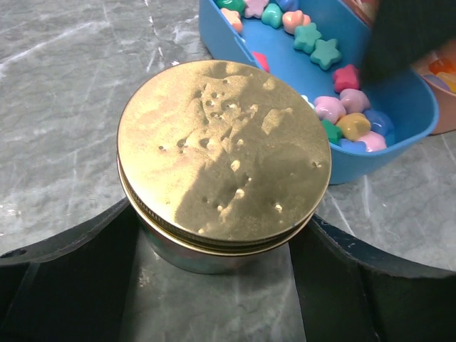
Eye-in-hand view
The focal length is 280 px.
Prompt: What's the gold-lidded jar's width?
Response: 8.1 centimeters.

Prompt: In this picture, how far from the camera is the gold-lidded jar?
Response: 10.1 centimeters.

